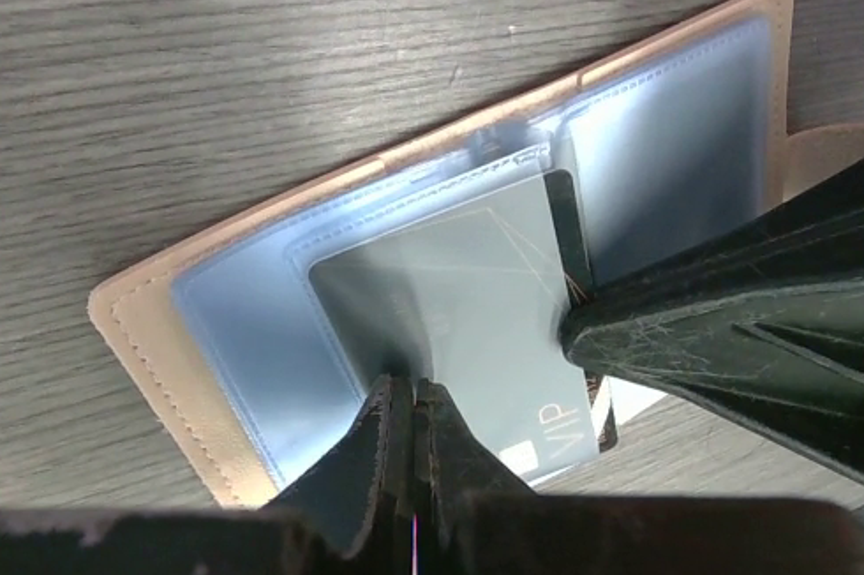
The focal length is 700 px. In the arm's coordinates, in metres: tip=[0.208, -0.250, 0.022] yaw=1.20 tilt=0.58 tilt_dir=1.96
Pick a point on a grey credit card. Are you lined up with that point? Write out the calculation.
Grey credit card: at (454, 298)
Where the gripper would land: (400, 381)
Gap right in the picture ≈ 0.012 m
Gap up in the picture ≈ 0.018 m
Picture right, in the arm's axes = (cos(yaw), sin(yaw)) = (cos(1.20), sin(1.20)) = (0.362, 0.932)
Picture up, in the arm's axes = (-sin(yaw), cos(yaw)) = (-0.932, 0.362)
Move = gap right × picture right + gap up × picture up = 0.012 × (0.362, 0.932) + 0.018 × (-0.932, 0.362) = (-0.012, 0.018) m
New position = tip + move = (0.208, -0.250) + (-0.012, 0.018) = (0.196, -0.232) m
Distance to move = √((-0.012)² + 0.018²) = 0.022 m
Lined up (within 0.02 m)? 0.022 ≥ 0.02, so no
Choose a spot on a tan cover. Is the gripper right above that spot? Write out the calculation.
Tan cover: at (136, 320)
Where the gripper would land: (400, 381)
Gap right in the picture ≈ -0.050 m
Gap up in the picture ≈ 0.024 m
Picture right, in the arm's axes = (cos(yaw), sin(yaw)) = (cos(1.20), sin(1.20)) = (0.362, 0.932)
Picture up, in the arm's axes = (-sin(yaw), cos(yaw)) = (-0.932, 0.362)
Move = gap right × picture right + gap up × picture up = -0.050 × (0.362, 0.932) + 0.024 × (-0.932, 0.362) = (-0.040, -0.038) m
New position = tip + move = (0.208, -0.250) + (-0.040, -0.038) = (0.168, -0.288) m
Distance to move = √((-0.040)² + (-0.038)²) = 0.055 m
Lined up (within 0.02 m)? 0.055 ≥ 0.02, so no
